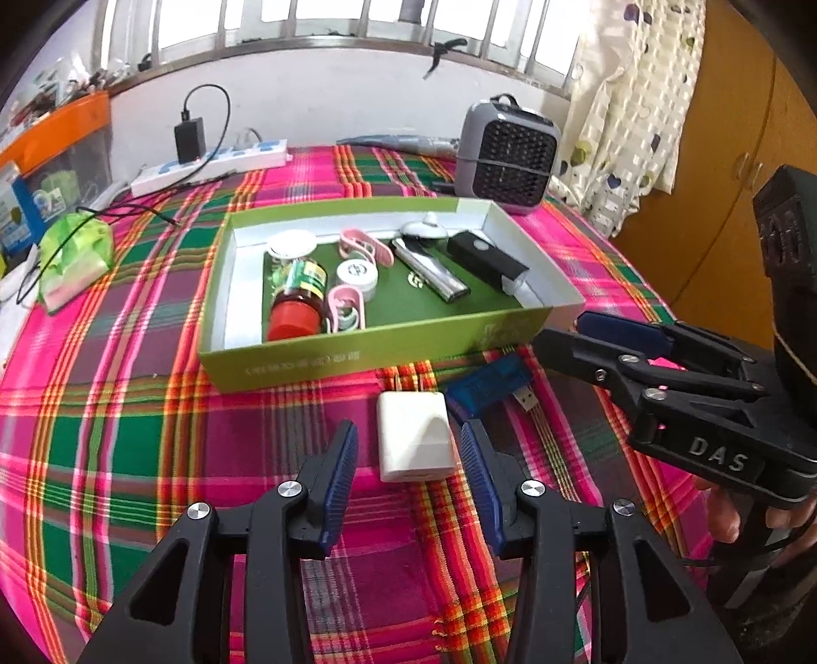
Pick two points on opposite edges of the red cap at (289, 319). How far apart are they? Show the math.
True size ~ 2.7 cm
Edge pixels: (269, 322), (320, 315)
Size in pixels = sqrt((320 - 269)**2 + (322 - 315)**2) = 51 px
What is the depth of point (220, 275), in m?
0.17
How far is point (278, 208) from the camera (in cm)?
21.7
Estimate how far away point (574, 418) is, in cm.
17.4
